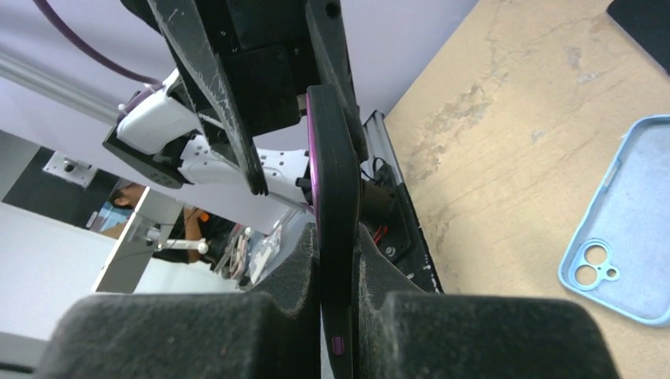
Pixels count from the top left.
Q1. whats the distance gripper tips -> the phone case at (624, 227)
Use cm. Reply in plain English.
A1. Straight-line range from the fingertips to the phone case: 23.9cm.

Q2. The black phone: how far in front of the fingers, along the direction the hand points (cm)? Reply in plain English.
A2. Only counting the approach direction, the black phone is forward of the fingertip plane by 23.7cm.

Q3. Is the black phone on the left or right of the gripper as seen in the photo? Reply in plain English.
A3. To bring the tool in line with the black phone, nudge it right.

